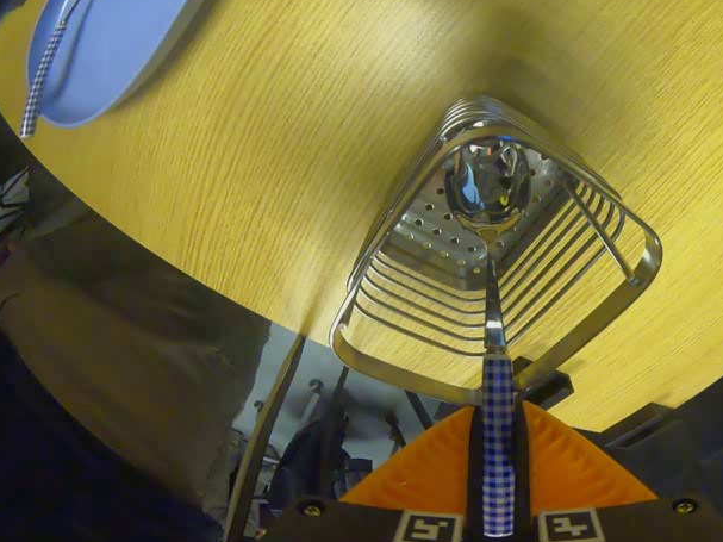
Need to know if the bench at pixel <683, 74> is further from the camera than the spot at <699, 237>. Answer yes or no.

No.

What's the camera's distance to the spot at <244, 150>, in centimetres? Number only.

20.8

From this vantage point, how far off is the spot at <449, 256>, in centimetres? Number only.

21.6

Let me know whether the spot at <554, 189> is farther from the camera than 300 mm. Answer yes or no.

No.

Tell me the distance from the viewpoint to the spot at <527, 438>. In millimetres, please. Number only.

101

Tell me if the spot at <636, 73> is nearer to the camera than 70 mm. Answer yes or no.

No.

